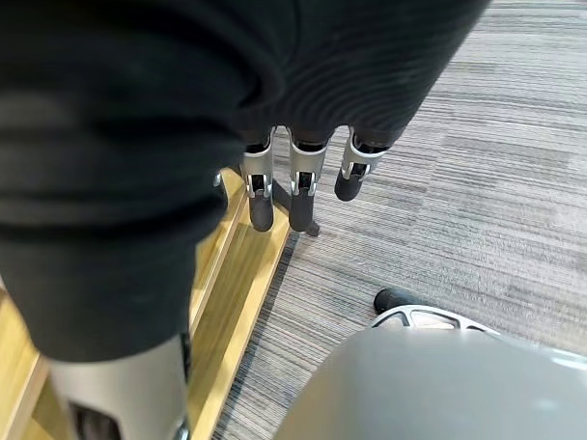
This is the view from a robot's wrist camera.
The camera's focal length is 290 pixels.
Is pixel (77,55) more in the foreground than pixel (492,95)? Yes.
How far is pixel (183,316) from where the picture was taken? Close to 6.0 cm.
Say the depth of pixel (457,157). Approximately 55.4 cm.
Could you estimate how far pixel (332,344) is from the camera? Pixel (332,344) sits about 54.7 cm away.
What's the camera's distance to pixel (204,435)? The depth is 48.9 cm.
